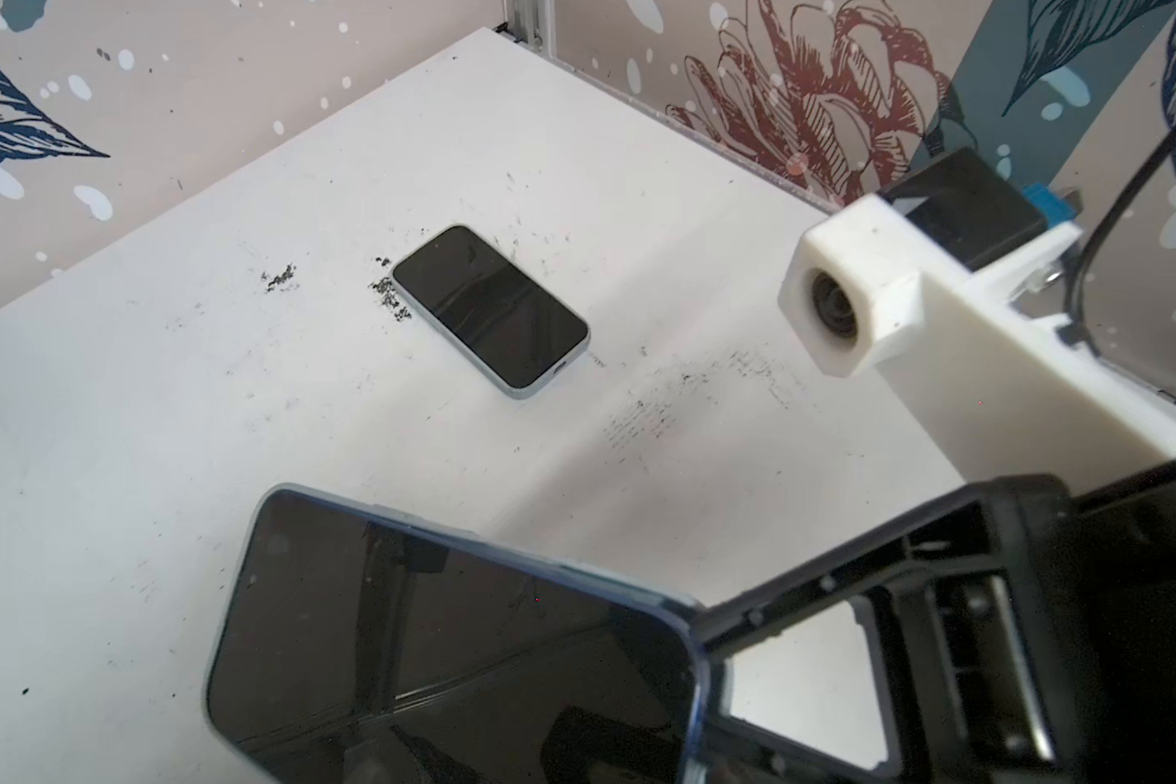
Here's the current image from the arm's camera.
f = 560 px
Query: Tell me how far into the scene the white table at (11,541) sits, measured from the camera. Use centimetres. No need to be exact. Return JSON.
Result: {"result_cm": 34}
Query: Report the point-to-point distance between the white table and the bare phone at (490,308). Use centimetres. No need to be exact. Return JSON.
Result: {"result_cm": 33}
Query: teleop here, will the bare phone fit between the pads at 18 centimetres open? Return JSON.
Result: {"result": true}
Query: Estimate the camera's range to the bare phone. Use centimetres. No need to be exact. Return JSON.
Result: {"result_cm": 39}
